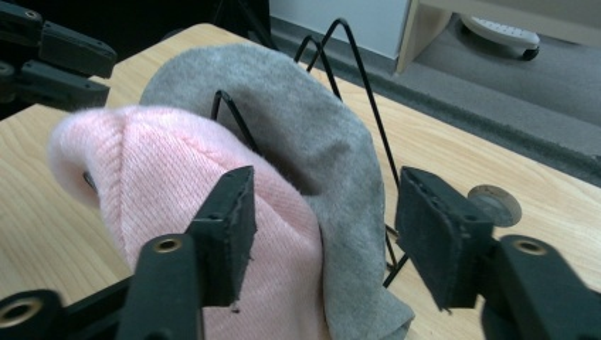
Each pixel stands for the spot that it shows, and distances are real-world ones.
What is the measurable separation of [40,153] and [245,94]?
14.27 inches

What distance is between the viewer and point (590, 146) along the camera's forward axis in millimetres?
1089

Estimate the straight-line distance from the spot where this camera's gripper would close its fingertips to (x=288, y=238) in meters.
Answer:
0.028

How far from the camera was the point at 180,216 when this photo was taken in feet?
0.359

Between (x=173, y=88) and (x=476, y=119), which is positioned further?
(x=476, y=119)

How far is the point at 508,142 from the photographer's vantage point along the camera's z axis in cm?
111.5

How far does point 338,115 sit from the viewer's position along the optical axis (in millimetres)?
140

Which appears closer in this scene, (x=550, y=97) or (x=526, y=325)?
(x=526, y=325)

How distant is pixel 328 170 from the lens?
143 mm

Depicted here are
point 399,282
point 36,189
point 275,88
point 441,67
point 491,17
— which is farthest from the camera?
point 441,67

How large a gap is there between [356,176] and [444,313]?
0.172 meters

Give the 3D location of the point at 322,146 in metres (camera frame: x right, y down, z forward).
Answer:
(0.011, -0.011, 0.141)

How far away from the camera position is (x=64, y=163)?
0.114m

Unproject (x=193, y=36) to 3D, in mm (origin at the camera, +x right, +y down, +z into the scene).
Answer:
(-184, -234, 532)

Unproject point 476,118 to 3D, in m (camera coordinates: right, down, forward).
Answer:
(0.697, -0.206, 1.198)

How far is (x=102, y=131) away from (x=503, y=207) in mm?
336

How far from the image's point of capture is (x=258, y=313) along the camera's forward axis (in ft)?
0.431

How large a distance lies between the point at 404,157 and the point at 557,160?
1.056 meters

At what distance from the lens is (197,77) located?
6.00 inches

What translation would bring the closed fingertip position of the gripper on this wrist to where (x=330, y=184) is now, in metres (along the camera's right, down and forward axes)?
(0.006, -0.002, 0.031)

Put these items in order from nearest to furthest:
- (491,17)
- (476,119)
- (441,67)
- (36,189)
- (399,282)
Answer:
(399,282)
(36,189)
(491,17)
(476,119)
(441,67)

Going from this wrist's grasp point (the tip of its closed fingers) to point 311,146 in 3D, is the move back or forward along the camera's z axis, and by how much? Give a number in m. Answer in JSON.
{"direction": "forward", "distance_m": 0.030}

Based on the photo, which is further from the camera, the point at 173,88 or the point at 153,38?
the point at 153,38

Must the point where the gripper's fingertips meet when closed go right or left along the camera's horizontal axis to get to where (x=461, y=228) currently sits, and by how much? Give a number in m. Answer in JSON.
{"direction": "right", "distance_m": 0.028}

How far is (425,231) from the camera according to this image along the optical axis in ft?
0.276

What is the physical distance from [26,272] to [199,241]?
311mm

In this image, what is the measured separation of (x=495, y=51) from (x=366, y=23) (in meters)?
0.675
